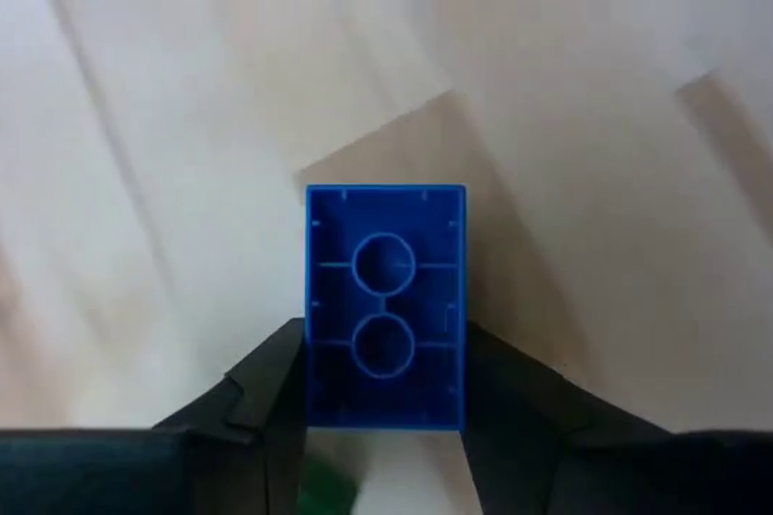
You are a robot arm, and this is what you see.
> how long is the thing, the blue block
4.8 cm.
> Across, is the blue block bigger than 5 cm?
No.
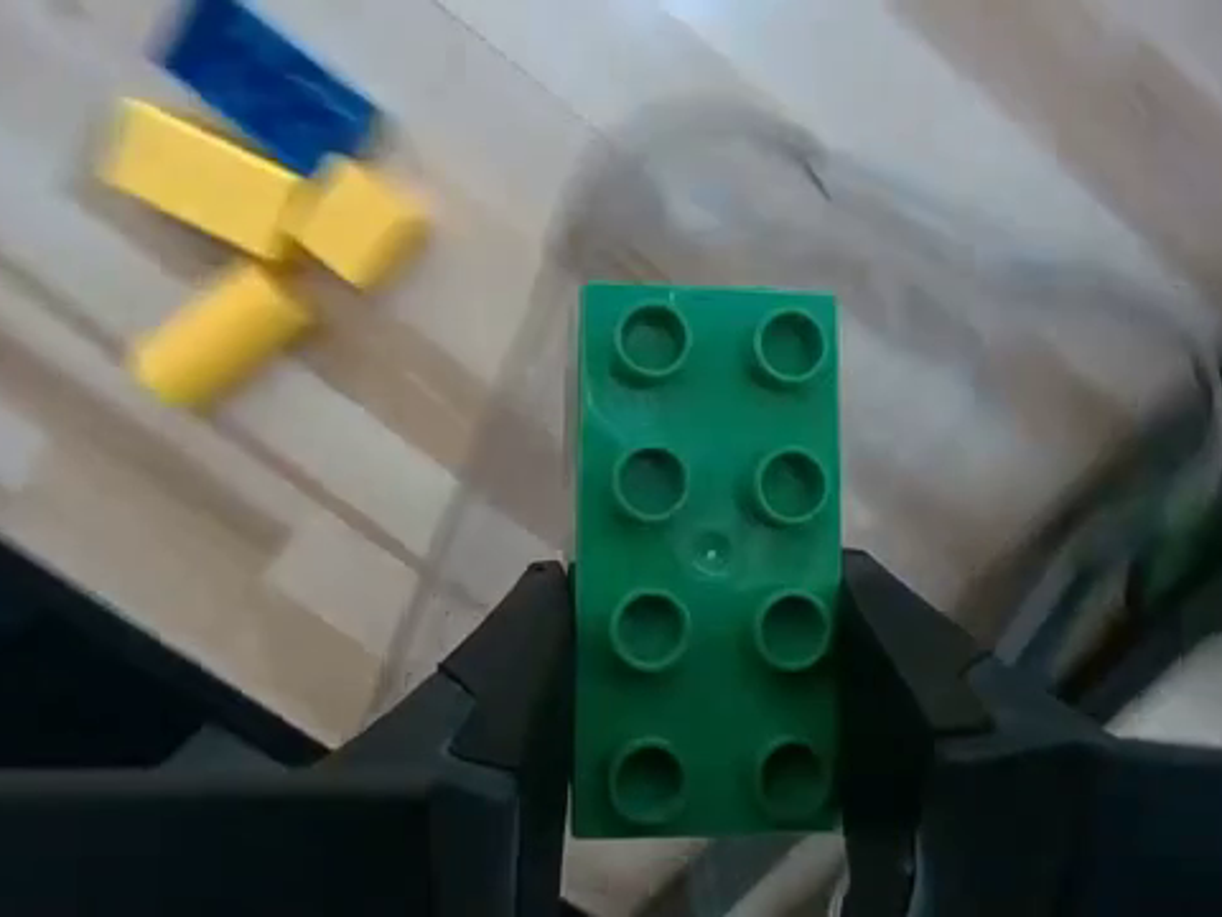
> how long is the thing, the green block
6.0 cm.
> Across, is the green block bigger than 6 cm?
No.
